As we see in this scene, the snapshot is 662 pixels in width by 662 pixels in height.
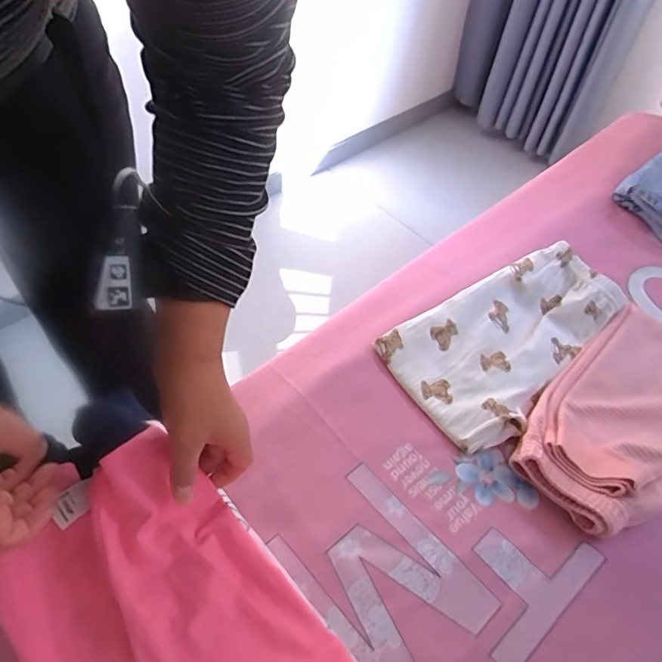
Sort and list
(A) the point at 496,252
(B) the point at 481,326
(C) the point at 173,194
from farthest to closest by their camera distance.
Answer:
(A) the point at 496,252, (B) the point at 481,326, (C) the point at 173,194

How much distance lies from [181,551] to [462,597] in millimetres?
219

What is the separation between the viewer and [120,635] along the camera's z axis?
0.342 metres

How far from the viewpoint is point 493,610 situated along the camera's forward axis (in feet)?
1.262

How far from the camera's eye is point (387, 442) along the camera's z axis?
0.464 m

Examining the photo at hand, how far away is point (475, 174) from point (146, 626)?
1401 millimetres

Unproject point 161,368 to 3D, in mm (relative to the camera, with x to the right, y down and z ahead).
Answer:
(-118, 26, 345)

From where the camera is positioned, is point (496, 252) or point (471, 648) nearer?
point (471, 648)

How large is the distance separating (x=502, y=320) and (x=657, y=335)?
0.170m

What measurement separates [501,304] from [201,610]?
1.356ft

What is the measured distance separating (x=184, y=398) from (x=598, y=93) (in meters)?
1.377

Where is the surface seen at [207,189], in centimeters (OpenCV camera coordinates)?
(-7.8, -8.9, 31.2)

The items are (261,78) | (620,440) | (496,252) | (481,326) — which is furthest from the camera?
(496,252)

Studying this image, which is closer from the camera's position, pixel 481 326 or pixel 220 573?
pixel 220 573

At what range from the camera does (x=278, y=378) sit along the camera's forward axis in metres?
0.496

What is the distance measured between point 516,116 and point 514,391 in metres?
1.234

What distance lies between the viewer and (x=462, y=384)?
496 millimetres

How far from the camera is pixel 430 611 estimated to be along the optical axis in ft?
1.246

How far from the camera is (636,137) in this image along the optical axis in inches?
31.21

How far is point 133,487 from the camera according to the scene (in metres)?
0.357

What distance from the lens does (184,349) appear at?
339 millimetres

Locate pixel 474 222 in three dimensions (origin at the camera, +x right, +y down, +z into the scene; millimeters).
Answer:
(188, -142, 648)

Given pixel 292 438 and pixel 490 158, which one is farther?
pixel 490 158
